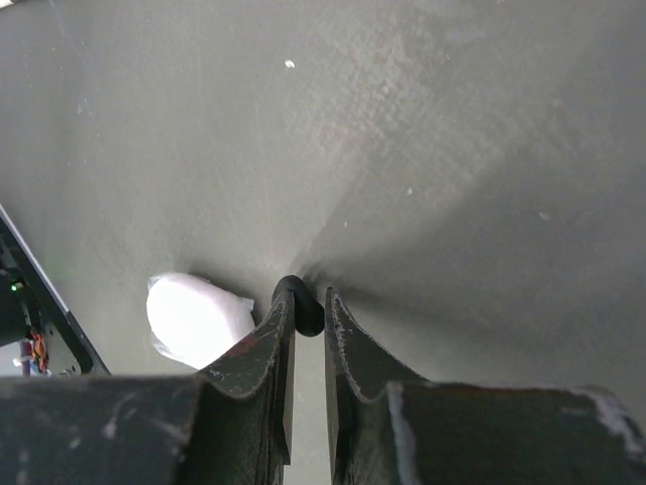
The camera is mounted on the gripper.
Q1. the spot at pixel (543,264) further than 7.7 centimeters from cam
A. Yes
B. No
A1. A.

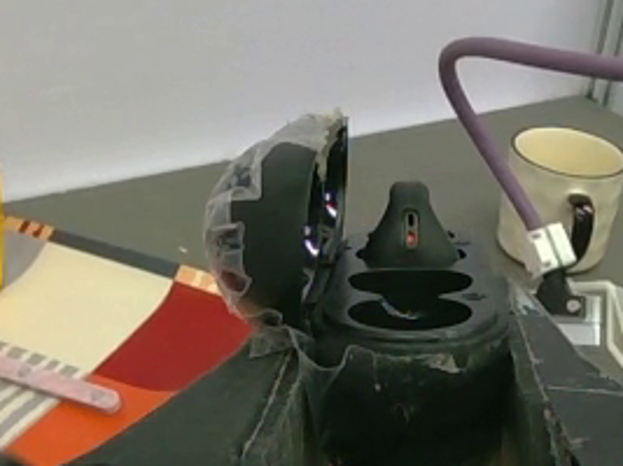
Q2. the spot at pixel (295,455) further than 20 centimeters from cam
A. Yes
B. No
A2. B.

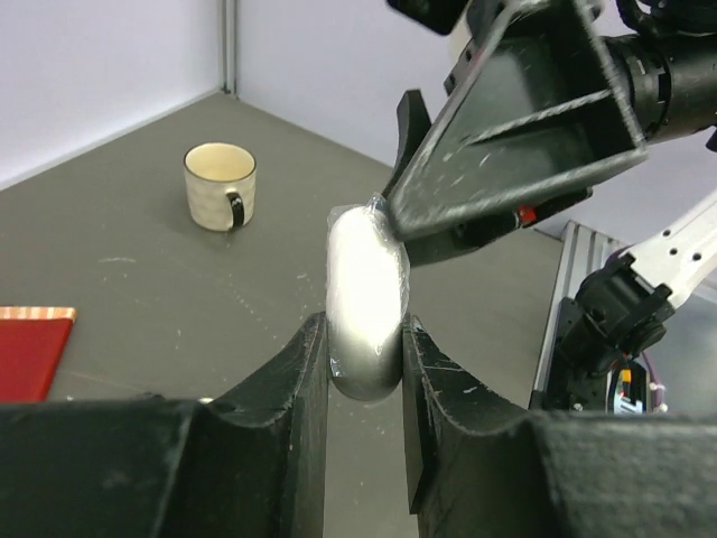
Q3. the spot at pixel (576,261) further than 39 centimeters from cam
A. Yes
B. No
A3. A.

